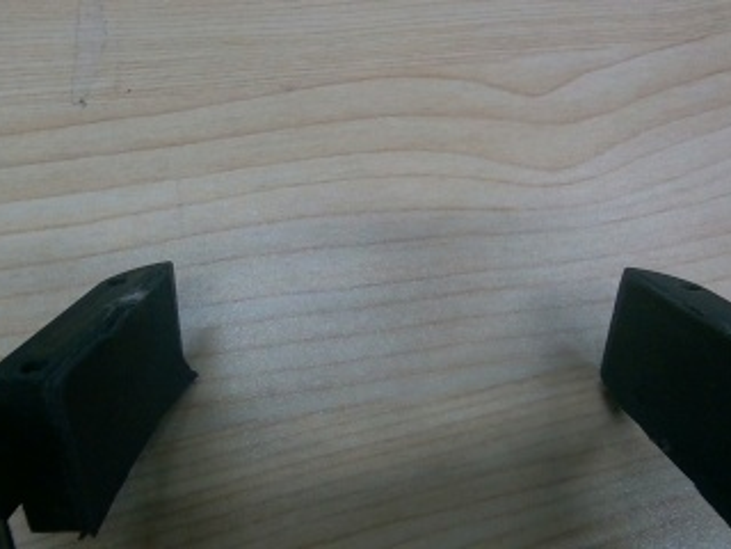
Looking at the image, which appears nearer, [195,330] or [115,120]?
[195,330]

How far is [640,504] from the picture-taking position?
9.2cm

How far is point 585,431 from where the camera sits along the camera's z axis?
0.10 m

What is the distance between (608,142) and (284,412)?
0.343 feet

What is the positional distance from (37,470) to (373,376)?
2.32 inches

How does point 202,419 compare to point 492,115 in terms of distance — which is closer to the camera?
point 202,419

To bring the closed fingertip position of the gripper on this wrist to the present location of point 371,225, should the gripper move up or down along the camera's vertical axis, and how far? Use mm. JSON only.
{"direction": "up", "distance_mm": 19}

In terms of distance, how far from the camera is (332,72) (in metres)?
0.14

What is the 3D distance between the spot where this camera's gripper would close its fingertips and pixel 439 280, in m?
0.01

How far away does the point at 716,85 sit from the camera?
5.49 inches

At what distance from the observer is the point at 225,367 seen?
100 millimetres

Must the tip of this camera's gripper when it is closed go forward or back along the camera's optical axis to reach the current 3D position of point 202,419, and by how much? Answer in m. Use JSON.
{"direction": "back", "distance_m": 0.018}

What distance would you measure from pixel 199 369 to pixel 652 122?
12.9 centimetres

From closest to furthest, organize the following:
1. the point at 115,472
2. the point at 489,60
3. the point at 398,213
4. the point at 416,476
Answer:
the point at 115,472, the point at 416,476, the point at 398,213, the point at 489,60

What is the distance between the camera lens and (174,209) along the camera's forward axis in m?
0.12

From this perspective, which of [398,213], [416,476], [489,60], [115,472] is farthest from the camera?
[489,60]

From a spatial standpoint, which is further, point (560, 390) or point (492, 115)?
point (492, 115)

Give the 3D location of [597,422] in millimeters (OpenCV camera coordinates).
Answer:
(45, 29, 98)

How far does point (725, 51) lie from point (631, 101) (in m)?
0.04

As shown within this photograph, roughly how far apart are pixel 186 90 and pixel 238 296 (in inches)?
2.52

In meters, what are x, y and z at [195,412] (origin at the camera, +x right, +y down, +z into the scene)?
(-0.033, 0.027, 0.096)

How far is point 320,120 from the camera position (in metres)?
0.13

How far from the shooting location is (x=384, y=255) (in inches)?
4.44

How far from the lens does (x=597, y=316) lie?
0.11 metres

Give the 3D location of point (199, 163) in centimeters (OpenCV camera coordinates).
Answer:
(-4.1, -2.8, 12.2)

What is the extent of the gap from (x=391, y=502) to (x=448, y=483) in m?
0.01

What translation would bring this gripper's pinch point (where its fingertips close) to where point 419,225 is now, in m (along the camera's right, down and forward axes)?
(0.007, -0.019, 0.003)
